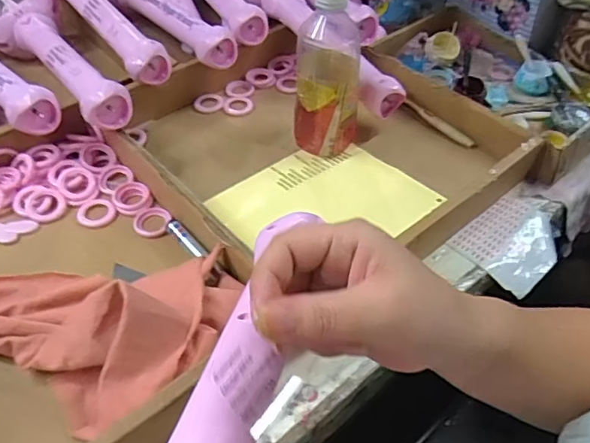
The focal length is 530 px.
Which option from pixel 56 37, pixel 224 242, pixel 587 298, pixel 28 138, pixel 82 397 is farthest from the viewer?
pixel 587 298

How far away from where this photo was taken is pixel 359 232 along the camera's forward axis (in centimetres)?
25.3

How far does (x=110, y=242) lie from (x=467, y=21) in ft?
1.93

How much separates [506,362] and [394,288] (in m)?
0.10

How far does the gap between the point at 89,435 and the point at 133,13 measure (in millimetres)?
585

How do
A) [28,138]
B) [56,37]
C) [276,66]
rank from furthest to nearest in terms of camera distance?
[276,66]
[56,37]
[28,138]

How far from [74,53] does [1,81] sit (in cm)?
8.8

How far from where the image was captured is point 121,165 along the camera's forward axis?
22.89 inches

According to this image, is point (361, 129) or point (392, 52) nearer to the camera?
point (361, 129)

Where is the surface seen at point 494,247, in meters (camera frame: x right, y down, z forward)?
(0.202, 0.026, 0.533)

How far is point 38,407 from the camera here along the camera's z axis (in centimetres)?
40.3

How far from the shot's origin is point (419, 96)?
660mm

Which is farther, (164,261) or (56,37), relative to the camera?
(56,37)

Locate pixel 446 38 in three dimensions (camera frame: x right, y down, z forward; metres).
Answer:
(0.216, -0.261, 0.748)

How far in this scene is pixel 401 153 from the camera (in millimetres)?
614

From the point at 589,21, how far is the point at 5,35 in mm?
741

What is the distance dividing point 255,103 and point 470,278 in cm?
34.9

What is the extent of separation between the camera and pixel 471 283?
507 millimetres

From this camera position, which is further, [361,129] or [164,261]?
[361,129]

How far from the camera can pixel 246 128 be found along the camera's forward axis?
0.65m

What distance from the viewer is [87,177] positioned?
22.41 inches

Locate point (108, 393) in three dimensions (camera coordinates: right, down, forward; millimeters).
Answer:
(-136, 125, 393)

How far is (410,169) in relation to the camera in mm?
591
